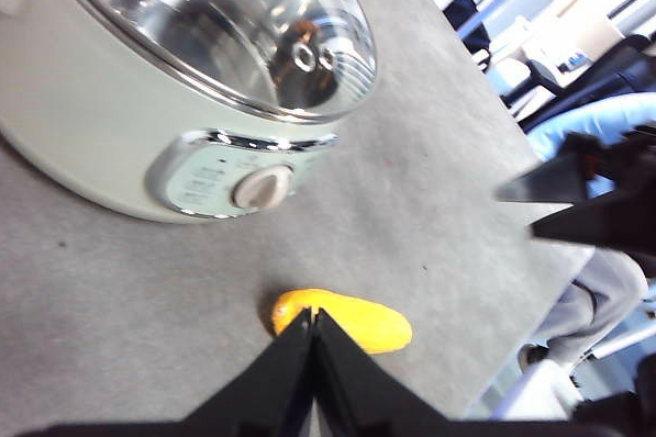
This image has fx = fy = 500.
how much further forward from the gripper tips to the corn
~21.6 centimetres
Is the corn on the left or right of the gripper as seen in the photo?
Right
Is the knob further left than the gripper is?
Yes
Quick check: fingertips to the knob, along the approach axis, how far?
~17.8 centimetres
